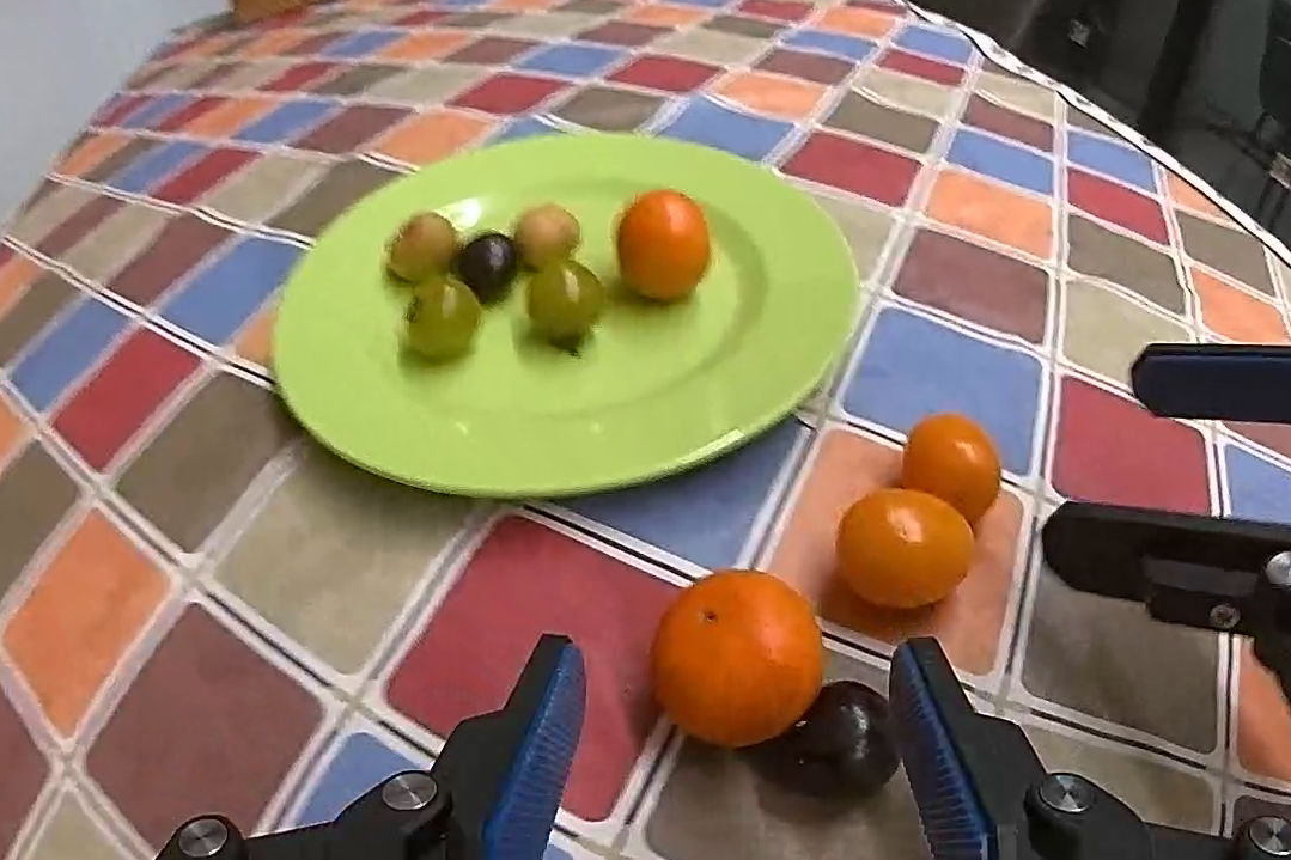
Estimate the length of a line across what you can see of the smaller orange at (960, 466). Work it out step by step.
True size ≈ 3.0 cm
Edges: (909, 437), (998, 488)
Size in pixels = sqrt((998 - 909)^2 + (488 - 437)^2) = 103 px
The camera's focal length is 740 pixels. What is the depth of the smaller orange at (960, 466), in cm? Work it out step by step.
Depth = focal length * true size / size in pixels = 740 * 3.0 / 103 = 21.6 cm
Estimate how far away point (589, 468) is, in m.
0.199
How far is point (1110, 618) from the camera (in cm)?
19.9
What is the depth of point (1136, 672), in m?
0.187
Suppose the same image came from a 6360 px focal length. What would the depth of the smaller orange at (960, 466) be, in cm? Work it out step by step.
Depth = focal length * true size / size in pixels = 6360 * 3.0 / 103 = 185.2 cm
